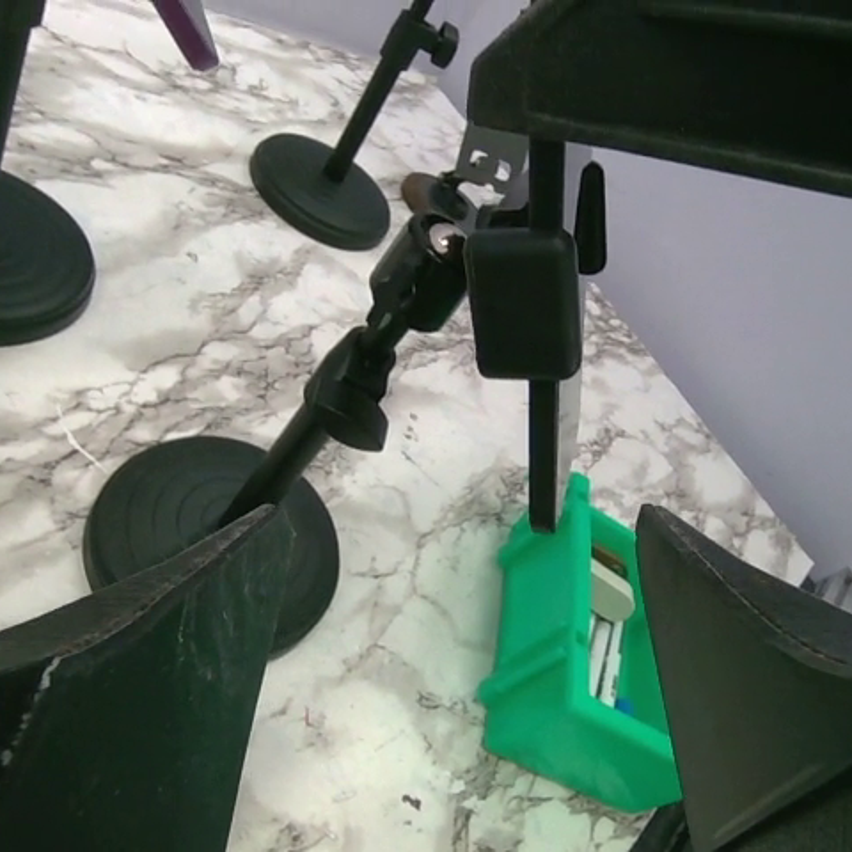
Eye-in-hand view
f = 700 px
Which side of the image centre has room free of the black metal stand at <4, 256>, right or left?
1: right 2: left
1
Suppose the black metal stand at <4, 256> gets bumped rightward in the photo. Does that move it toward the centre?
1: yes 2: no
1
